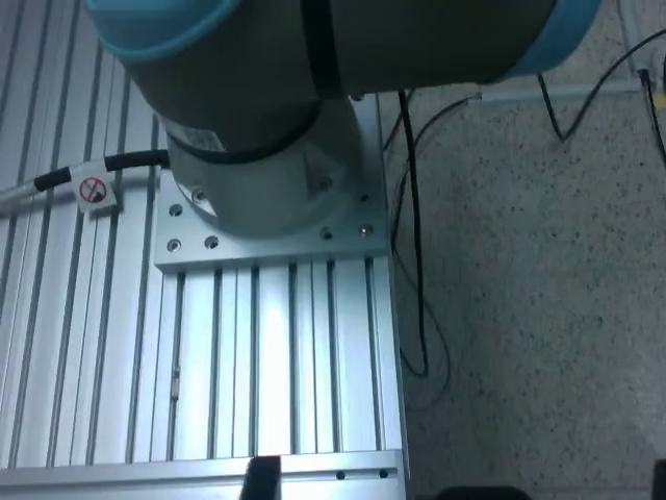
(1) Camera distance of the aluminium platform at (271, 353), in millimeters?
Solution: 476 millimeters
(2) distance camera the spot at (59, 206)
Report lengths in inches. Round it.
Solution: 22 inches
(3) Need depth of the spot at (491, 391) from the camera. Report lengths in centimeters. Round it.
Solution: 123 centimeters
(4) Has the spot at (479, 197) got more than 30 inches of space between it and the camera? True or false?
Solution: true
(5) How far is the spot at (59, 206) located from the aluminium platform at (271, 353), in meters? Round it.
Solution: 0.23 meters
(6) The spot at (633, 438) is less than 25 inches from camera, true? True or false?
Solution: false
